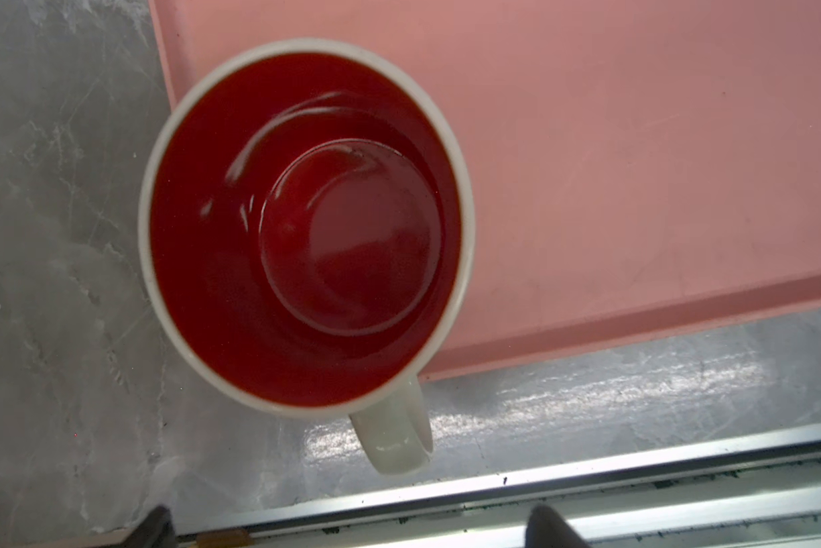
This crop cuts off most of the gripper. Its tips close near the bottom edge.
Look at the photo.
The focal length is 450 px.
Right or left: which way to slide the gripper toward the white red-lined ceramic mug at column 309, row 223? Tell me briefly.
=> Left, I think.
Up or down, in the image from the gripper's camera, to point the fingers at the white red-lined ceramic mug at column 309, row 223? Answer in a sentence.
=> That's a move up.
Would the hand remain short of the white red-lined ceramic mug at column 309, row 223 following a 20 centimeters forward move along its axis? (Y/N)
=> N.
